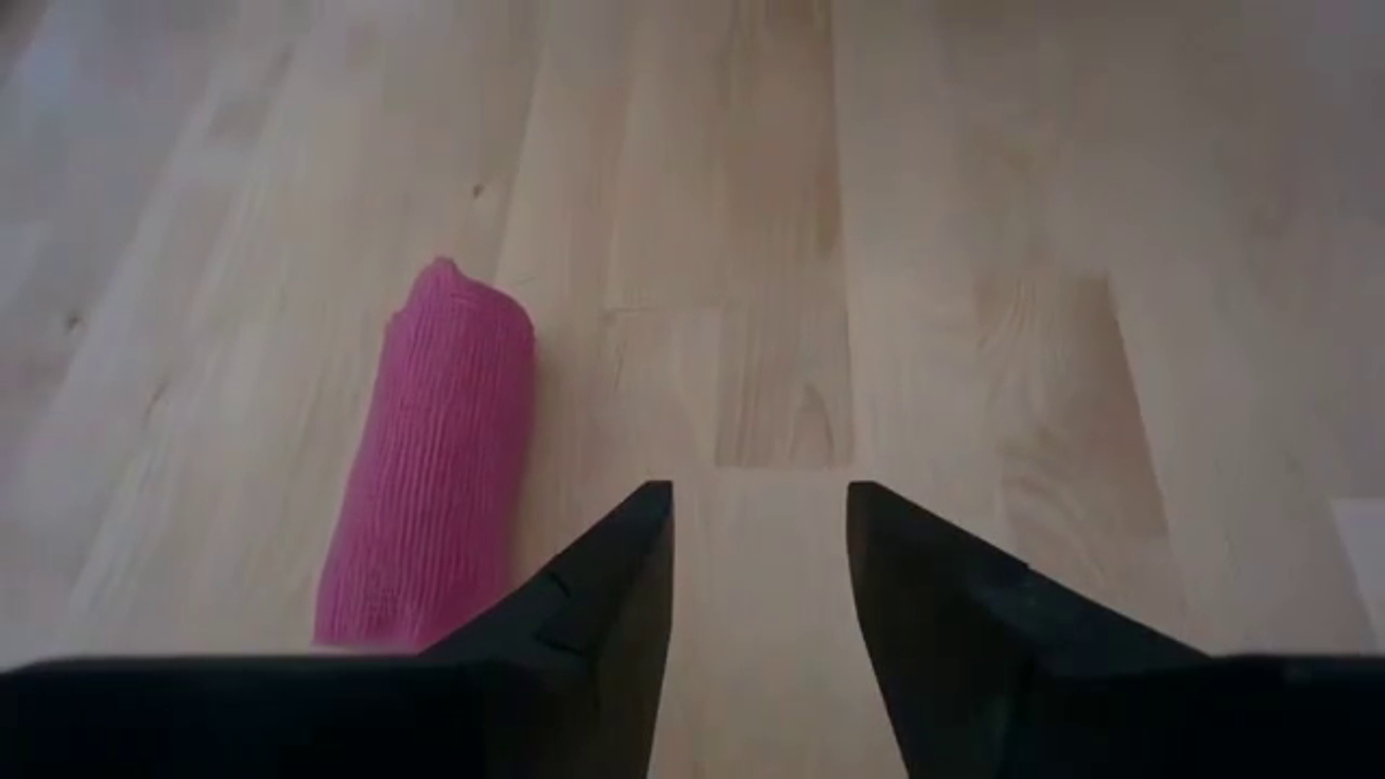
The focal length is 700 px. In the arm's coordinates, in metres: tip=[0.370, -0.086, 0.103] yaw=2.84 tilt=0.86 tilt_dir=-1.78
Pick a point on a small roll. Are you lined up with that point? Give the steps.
Small roll: pixel (416, 574)
Where the gripper would land if lowered vertically: (771, 639)
Gap right in the image ≈ -0.092 m
Gap up in the image ≈ 0.011 m
Image right, in the arm's axes = (cos(yaw), sin(yaw)) = (cos(2.84), sin(2.84)) = (-0.955, 0.297)
Image up, in the arm's axes = (-sin(yaw), cos(yaw)) = (-0.297, -0.955)
Move = gap right × image right + gap up × image up = -0.092 × (-0.955, 0.297) + 0.011 × (-0.297, -0.955) = (0.085, -0.038) m
Target = tip + move = (0.370, -0.086) + (0.085, -0.038) = (0.455, -0.124) m
Length of the move = √(0.085² + (-0.038)²) = 0.093 m
Lined up (within 0.02 m)? 0.093 ≥ 0.02, so no
